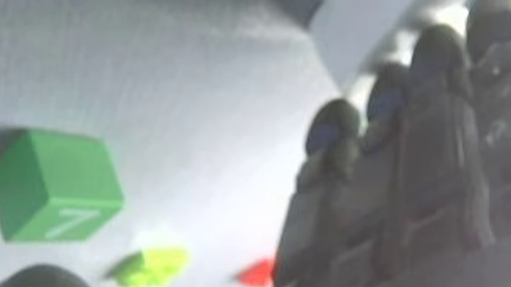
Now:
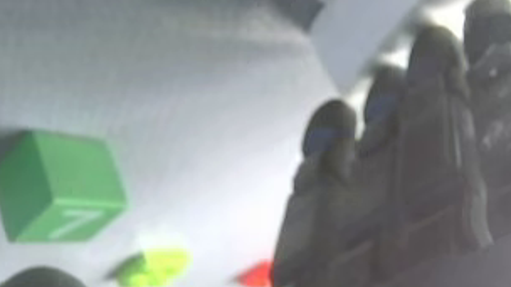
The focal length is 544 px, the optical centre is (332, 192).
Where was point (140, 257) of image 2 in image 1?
[138, 256]
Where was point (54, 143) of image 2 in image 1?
[50, 142]
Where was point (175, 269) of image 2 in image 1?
[174, 267]
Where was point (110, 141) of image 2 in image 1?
[107, 140]
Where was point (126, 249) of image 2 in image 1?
[125, 248]
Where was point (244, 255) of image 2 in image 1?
[245, 253]
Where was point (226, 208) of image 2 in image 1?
[225, 207]
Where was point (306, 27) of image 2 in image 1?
[305, 24]
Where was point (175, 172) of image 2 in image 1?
[173, 170]
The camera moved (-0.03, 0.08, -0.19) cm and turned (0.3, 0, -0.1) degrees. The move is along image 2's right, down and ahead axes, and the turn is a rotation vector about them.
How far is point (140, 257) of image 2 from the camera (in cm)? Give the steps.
Same point in image 1: (138, 256)
Lens distortion: small
With the camera's turn undone = (138, 256) rotated by (-0.3, 0, 0.1) degrees = (138, 259)
Shift in x = 138 - 140 = -2 px, too small to triangulate
Estimated depth ≈ 30.1 cm
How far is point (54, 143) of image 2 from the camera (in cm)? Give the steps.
Same point in image 1: (50, 142)
Lens distortion: small
With the camera's turn undone = (50, 142) rotated by (-0.3, 0, 0.1) degrees = (50, 144)
Shift in x = 50 - 54 = -4 px, too small to triangulate
Estimated depth ≈ 17.7 cm
